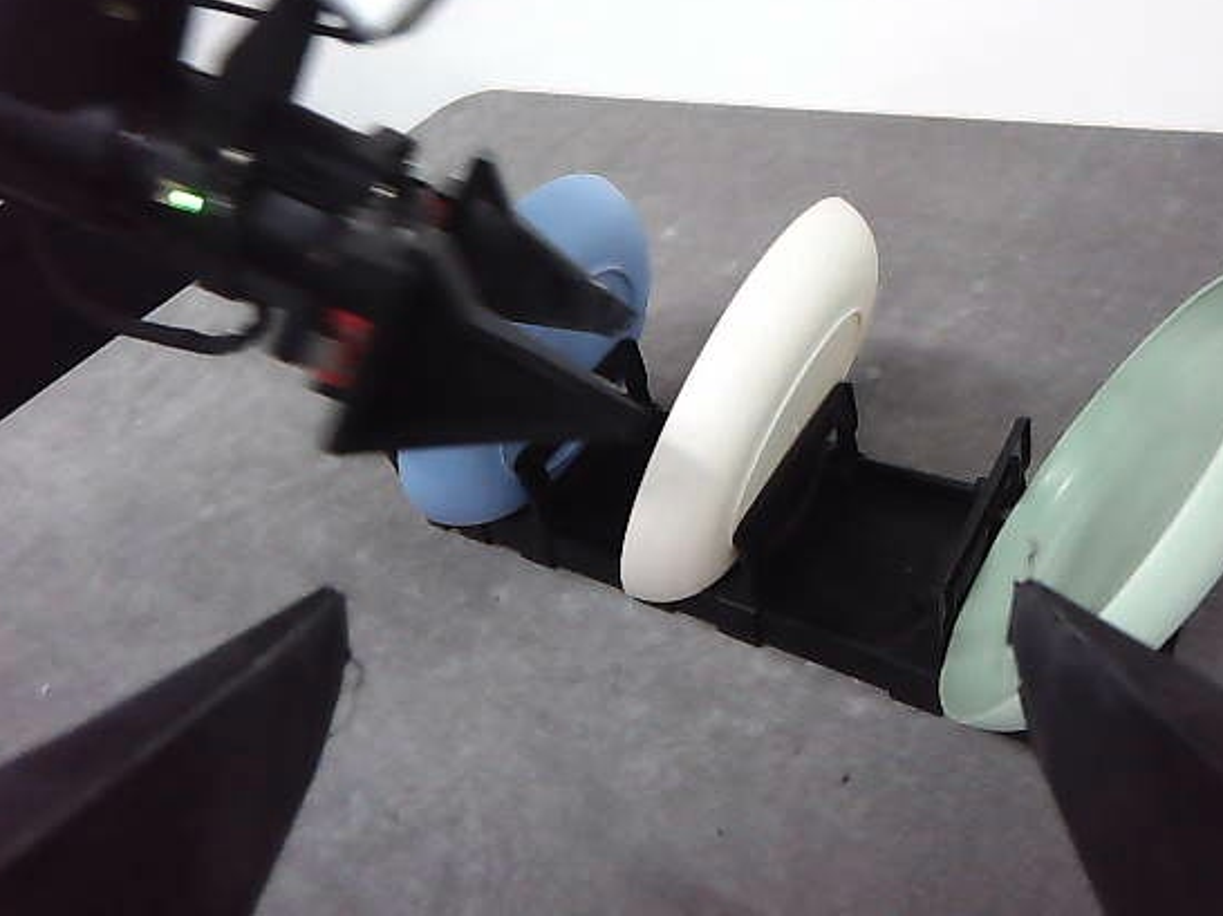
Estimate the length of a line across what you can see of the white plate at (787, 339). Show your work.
Real size ≈ 18.2 cm
Opposite edges: (633, 595), (862, 215)
Size in the image = √((862 - 633)² + (595 - 215)²) = 444 px
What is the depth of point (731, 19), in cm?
87.3
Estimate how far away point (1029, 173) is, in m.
0.72
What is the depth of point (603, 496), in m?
0.57
